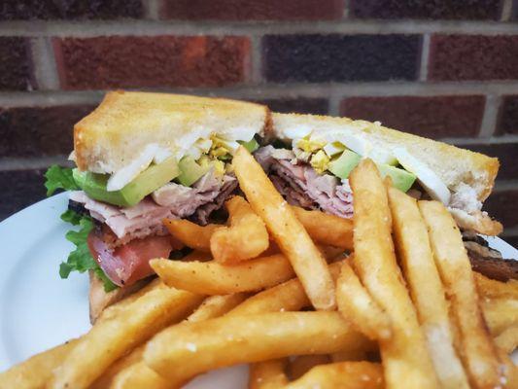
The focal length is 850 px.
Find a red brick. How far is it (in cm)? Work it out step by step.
Position in the image: (152, 61)
Edges: (58, 63), (247, 59)
Span in pixels = √((247 − 58)² + (63 − 59)²) = 189 px
Actual span ≈ 19.3 cm
Distance = focal length × actual span / span in pixels = 850 × 19.3 / 189 = 86.8 cm
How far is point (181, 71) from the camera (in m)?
0.888
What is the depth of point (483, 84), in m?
0.934
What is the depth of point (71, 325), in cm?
67.4
